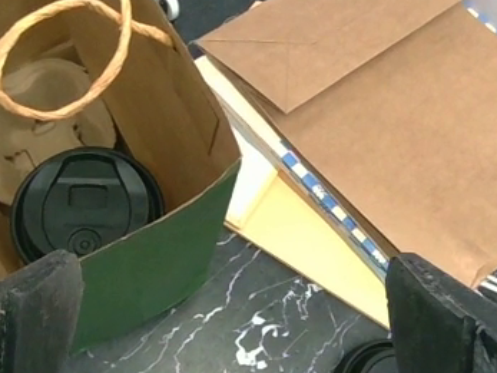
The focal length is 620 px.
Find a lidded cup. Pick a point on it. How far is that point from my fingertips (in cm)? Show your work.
Where the fingertips would meet: pixel (229, 265), depth ≈ 14.9 cm
Lidded cup: pixel (85, 207), depth ≈ 36.6 cm
Ahead = object depth - fingertip depth = 36.6 - 14.9 = 21.7 cm
Right of the fingertips ≈ -9.6 cm
Down from the fingertips ≈ -0.8 cm
Straight-line distance = √(ahead² + right² + down²) = √(21.7² + (-9.6)² + (-0.8)²) = 23.7 cm
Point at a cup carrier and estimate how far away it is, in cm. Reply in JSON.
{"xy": [29, 135], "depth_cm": 47.6}
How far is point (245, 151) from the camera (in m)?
0.530
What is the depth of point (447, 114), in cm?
54.8
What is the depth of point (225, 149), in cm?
26.9
